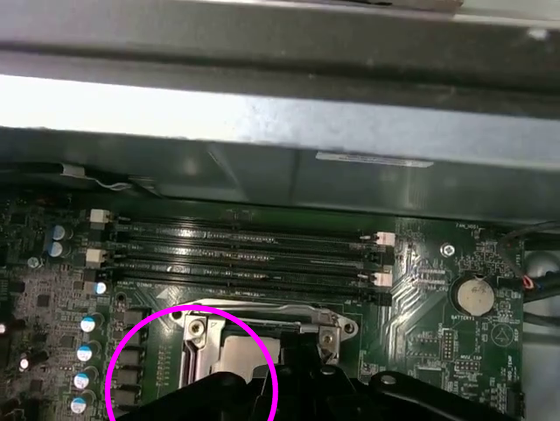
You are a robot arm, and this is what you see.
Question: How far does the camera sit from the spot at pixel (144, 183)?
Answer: 17.9 centimeters.

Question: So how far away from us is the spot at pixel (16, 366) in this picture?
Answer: 18.6 centimeters.

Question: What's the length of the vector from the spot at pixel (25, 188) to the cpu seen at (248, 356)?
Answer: 15.1 centimeters.

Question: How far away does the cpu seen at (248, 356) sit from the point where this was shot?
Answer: 18.0 centimeters.

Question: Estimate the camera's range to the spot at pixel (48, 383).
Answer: 18.5 centimeters.

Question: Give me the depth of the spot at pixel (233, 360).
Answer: 18.0 centimeters.

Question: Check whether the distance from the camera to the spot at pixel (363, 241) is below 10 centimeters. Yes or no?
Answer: No.

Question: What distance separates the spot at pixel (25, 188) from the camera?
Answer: 18.8 centimeters.

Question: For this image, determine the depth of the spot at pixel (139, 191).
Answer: 19.0 centimeters.

